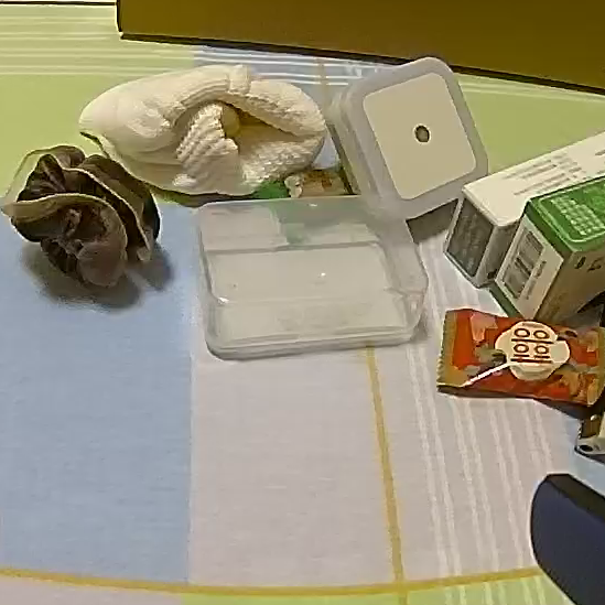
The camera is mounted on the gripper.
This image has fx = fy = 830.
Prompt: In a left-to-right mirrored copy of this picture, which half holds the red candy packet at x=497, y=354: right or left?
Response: left

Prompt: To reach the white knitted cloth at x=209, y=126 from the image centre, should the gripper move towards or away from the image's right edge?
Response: away from

